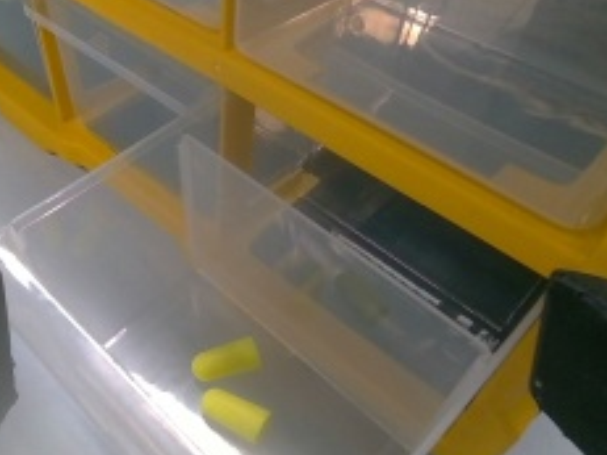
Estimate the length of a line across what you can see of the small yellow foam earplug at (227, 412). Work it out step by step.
Actual span ≈ 2.3 cm
Opposite edges: (203, 401), (264, 428)
Apparent span = √((264 - 203)² + (428 - 401)²) = 67 px
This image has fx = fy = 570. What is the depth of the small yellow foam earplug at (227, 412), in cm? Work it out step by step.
Distance = focal length × actual span / apparent span = 570 × 2.3 / 67 = 19.6 cm
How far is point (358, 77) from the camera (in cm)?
15.6
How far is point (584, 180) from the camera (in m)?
0.125
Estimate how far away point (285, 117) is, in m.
0.178
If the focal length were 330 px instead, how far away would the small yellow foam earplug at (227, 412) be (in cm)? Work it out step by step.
Distance = focal length × actual span / apparent span = 330 × 2.3 / 67 = 11.3 cm
